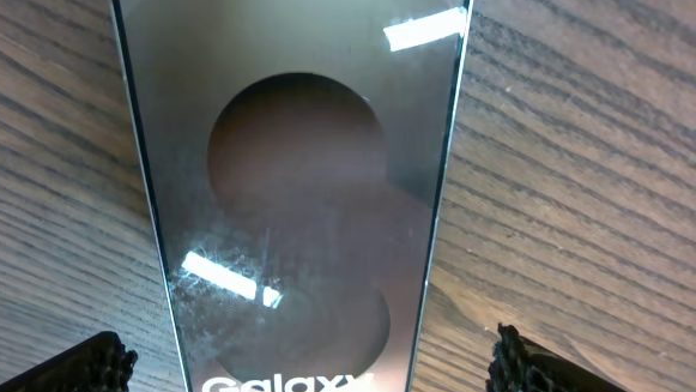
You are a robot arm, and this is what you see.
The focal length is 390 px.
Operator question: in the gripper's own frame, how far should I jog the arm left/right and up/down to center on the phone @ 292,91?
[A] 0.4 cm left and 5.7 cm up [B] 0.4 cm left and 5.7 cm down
[A]
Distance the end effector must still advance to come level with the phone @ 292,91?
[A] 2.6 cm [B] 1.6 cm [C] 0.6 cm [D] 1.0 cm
[A]
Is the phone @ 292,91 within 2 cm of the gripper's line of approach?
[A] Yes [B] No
[B]
